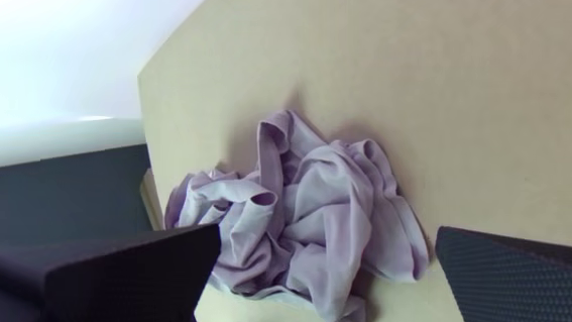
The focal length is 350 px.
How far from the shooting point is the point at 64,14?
1.531 ft

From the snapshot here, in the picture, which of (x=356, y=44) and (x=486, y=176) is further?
(x=356, y=44)

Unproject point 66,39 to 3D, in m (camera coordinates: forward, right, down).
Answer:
(0.544, -0.434, -0.224)

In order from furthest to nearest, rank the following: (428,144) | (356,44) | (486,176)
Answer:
(356,44) → (428,144) → (486,176)

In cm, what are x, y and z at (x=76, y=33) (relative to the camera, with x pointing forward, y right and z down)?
(54.1, -40.8, -23.2)

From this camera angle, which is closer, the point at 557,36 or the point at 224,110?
the point at 557,36

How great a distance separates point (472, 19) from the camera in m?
0.258

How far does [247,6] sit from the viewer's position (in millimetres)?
472

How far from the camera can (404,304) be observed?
0.360m

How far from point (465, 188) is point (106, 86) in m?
0.883

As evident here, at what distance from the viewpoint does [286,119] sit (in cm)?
42.5

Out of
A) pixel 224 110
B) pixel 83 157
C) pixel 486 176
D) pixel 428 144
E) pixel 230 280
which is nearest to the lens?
pixel 486 176

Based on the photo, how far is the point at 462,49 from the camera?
27.1 centimetres

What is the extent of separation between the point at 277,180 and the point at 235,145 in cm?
13.8

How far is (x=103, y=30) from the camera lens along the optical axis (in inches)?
22.31

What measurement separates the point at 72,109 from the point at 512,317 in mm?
1135

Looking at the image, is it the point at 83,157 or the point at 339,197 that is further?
the point at 83,157

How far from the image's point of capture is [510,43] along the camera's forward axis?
23.7cm

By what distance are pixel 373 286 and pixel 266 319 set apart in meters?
0.262

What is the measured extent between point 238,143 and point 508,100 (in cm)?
38.6

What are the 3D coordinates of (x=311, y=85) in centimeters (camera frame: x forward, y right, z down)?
(40.8, 2.9, -9.1)

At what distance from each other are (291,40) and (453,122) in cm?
22.9

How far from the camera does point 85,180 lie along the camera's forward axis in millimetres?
1531
